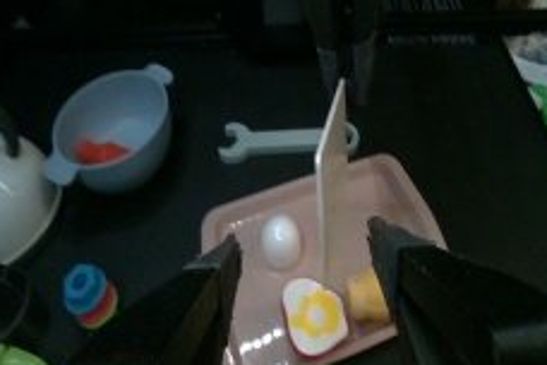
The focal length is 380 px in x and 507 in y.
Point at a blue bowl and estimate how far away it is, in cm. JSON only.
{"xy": [104, 116], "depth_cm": 44.2}
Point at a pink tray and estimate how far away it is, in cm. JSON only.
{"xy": [250, 337], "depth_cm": 33.2}
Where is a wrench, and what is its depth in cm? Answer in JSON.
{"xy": [274, 140], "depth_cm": 45.2}
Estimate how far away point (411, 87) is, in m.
0.514
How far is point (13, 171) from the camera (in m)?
0.361
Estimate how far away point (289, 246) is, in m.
0.356
